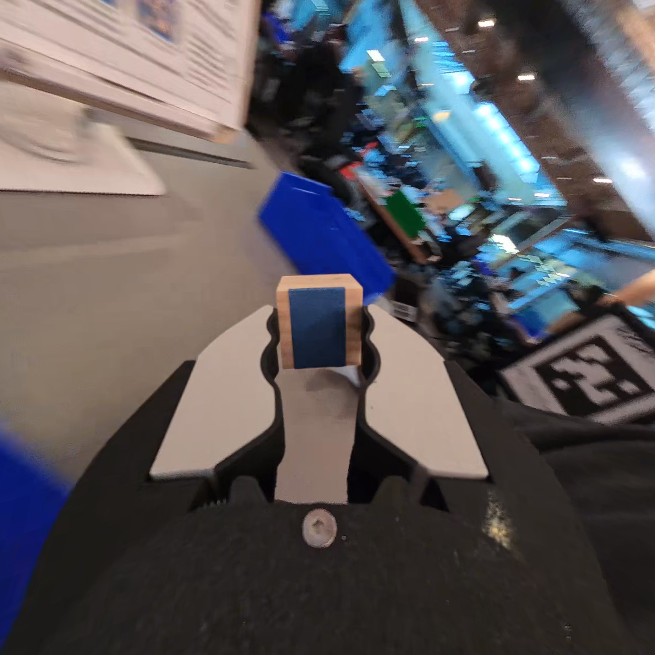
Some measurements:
How far into the scene is the point at x=379, y=158, counting from the camera? Report lengths in centimeters. Number only.
Answer: 481
Give the 3D distance separating the point at x=529, y=291 and the point at x=346, y=114. Report lengths in centimeters. Number only.
Answer: 416
Which is nearer to the camera, would you say: the point at x=203, y=381 or the point at x=65, y=633?
Answer: point at x=65, y=633
is the camera less than 900 cm away from the point at x=529, y=291
(yes/no)
Answer: yes
